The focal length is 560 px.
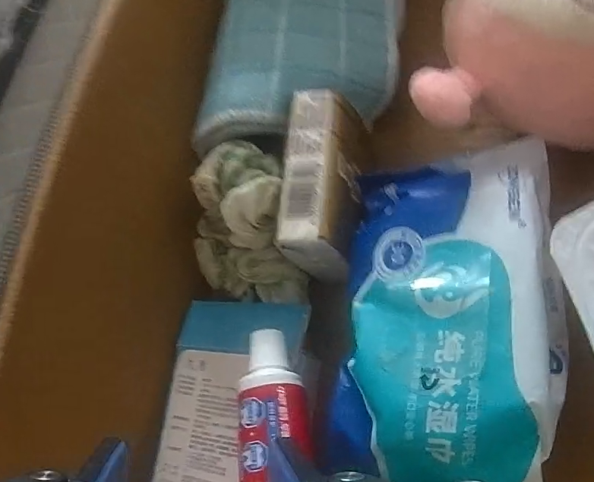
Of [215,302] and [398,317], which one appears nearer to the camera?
[398,317]

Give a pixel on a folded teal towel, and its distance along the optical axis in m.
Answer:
(301,26), 0.274 m

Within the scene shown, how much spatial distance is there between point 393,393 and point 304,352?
0.215ft

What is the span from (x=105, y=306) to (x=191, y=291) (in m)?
0.054

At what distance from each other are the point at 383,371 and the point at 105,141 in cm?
15.9

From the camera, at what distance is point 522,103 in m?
0.190

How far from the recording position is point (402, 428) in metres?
0.182

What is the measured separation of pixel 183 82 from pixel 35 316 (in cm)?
14.3

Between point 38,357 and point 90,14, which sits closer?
point 38,357

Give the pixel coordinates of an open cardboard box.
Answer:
(66, 178)

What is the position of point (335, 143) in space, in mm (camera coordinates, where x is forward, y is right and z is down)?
(246, 17, -43)

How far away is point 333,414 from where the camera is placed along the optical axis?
20.4 centimetres

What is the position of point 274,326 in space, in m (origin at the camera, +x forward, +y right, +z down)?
(0.252, -0.010, 0.038)

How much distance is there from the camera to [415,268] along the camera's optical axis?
20.4 centimetres

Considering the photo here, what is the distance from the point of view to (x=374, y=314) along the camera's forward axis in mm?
206

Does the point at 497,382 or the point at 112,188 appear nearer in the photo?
the point at 497,382

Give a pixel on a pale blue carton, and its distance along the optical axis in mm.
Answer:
(203, 429), 252 mm

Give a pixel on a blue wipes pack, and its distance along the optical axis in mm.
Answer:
(446, 330), 188 mm

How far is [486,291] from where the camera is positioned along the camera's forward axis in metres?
0.185

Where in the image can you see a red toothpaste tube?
[267, 398]

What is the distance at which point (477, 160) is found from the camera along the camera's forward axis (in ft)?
0.692

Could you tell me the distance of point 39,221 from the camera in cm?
22.3

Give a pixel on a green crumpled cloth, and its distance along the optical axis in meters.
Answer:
[241,224], 0.244 meters
